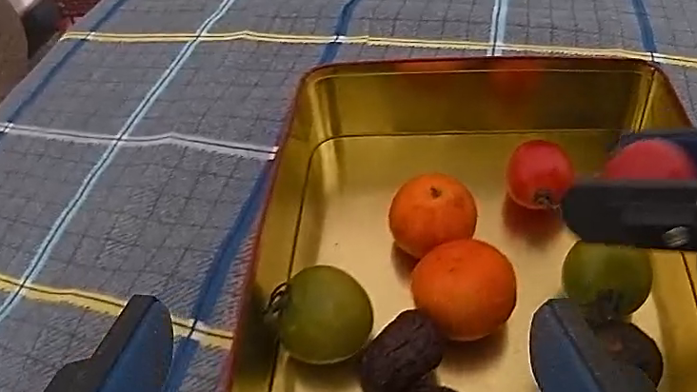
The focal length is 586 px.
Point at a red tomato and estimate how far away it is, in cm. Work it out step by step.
Location: (539, 175)
Endpoints: (516, 204), (559, 145)
Span in pixels = √((559 - 516)² + (204 - 145)²) = 73 px
Real span ≈ 3.3 cm
Distance = focal length · real span / span in pixels = 586 · 3.3 / 73 = 26.5 cm
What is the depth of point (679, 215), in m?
0.12
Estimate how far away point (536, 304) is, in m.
0.23
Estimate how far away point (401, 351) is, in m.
0.19
